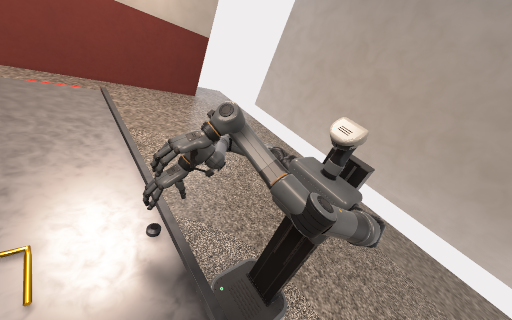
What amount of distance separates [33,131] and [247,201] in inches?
72.63

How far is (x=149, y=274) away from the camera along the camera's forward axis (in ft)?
2.19

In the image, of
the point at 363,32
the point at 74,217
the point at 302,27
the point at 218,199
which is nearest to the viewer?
the point at 74,217

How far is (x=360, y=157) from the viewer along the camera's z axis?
440.0cm

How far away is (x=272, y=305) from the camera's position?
128.3cm

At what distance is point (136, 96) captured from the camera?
3.69m

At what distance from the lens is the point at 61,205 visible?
0.75m

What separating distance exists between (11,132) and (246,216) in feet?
5.87

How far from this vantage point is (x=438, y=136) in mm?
3492

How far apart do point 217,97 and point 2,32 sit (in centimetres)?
369.3

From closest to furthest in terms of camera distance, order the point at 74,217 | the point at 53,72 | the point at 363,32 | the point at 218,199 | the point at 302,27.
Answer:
the point at 74,217 → the point at 218,199 → the point at 53,72 → the point at 363,32 → the point at 302,27

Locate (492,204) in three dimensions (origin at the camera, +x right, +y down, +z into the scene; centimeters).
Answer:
(360.5, 67.8, 311.5)

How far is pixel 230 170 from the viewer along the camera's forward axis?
2.84 meters

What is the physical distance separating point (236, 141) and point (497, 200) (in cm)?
449.2

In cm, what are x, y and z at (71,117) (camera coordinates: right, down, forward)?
(-107.5, -24.8, 119.0)

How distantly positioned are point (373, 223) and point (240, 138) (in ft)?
1.55

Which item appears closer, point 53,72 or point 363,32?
point 53,72

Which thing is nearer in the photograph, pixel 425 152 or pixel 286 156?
pixel 286 156

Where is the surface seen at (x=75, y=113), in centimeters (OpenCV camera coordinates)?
(-109.2, -28.1, 123.6)

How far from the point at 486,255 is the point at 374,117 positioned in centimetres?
281.3

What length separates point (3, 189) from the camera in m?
0.72

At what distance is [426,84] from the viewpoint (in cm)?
355.3

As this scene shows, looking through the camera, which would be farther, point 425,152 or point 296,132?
point 296,132
